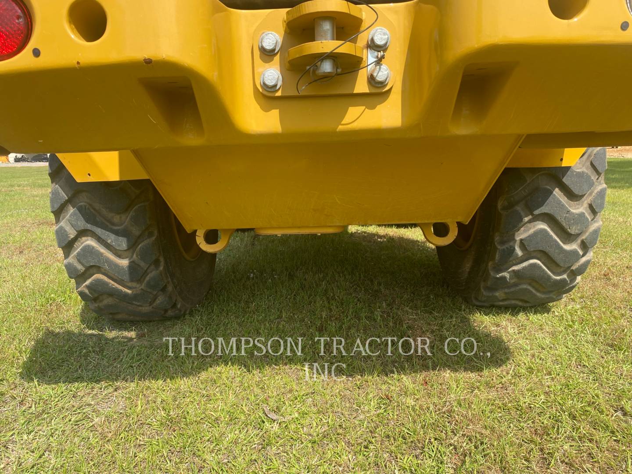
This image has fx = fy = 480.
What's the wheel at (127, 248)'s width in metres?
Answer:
0.55 m.
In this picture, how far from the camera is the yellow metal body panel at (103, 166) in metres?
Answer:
1.82 m.
